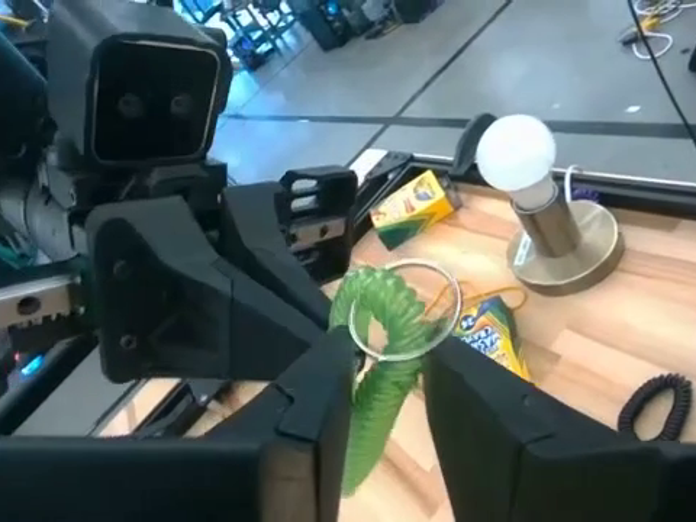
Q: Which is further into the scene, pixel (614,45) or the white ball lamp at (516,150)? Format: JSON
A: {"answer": "pixel (614,45)"}
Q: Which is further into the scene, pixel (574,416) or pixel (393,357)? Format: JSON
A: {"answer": "pixel (393,357)"}
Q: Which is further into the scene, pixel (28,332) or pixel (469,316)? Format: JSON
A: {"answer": "pixel (469,316)"}
